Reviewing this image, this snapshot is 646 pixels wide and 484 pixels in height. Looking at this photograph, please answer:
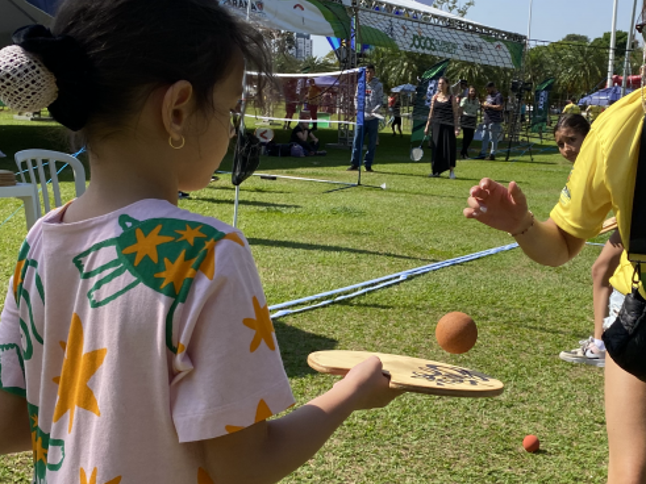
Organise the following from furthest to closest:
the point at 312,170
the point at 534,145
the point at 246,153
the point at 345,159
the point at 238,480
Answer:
the point at 534,145 → the point at 345,159 → the point at 312,170 → the point at 246,153 → the point at 238,480

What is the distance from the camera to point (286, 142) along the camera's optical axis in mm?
23528

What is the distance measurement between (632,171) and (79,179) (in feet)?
13.1

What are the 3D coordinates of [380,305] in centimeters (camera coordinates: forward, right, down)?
(628, 45, 50)

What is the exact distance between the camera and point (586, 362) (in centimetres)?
507

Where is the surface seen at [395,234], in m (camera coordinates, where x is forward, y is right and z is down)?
(9.49, 0.86, -0.09)

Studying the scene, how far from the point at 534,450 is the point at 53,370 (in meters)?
2.88

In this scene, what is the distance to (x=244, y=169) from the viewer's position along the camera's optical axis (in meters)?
6.46

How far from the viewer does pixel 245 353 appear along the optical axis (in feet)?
4.04

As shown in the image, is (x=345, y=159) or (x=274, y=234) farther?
(x=345, y=159)

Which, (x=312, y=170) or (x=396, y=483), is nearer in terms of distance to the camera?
(x=396, y=483)

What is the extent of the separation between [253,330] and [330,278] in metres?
5.92

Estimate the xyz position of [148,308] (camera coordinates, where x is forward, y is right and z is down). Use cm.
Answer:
(124, -26, 10)

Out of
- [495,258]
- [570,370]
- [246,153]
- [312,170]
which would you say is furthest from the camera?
[312,170]

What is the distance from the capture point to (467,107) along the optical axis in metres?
21.2

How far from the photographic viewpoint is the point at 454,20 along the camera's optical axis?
2464 cm

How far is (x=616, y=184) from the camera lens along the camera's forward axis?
2.27 metres

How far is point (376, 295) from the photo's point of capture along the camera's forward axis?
21.6 ft

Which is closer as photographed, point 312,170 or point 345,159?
point 312,170

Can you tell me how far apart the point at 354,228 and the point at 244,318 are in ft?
28.2

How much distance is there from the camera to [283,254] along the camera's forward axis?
8.14 m

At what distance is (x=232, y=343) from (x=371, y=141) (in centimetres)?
1654

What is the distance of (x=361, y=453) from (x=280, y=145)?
17438mm
